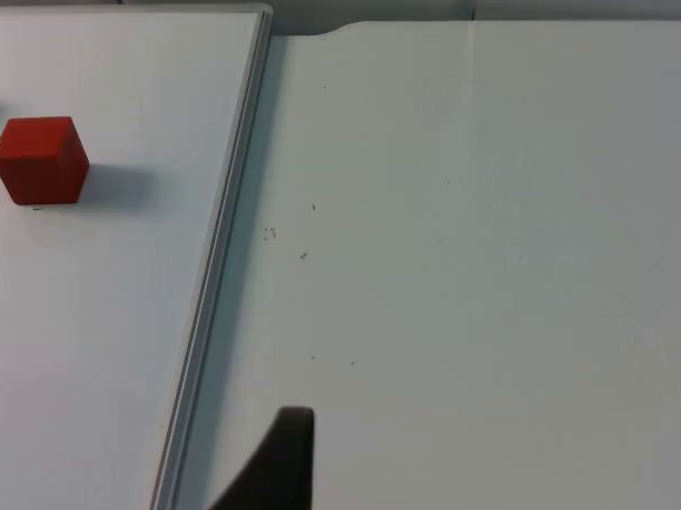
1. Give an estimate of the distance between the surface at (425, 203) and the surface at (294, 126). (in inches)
Roughly 6.0 inches
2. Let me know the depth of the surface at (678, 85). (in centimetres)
Roughly 62.7 centimetres
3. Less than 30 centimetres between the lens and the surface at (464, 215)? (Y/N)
N
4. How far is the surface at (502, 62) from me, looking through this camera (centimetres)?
Roughly 66.6 centimetres
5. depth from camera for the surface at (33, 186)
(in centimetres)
Roughly 52.7 centimetres
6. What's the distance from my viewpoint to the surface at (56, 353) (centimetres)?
Roughly 44.7 centimetres
